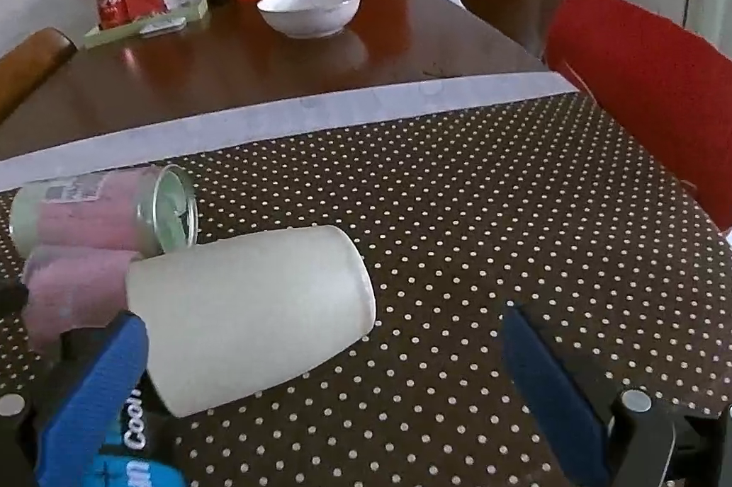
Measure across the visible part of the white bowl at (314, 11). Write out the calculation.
Real span ≈ 14.8 cm
Edge pixels: (262, 16), (358, 8)
Apparent span = √((358 − 262)² + (16 − 8)²) = 96 px
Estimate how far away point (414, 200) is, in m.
0.31
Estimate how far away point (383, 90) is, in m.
0.45
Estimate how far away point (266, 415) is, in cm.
19.7
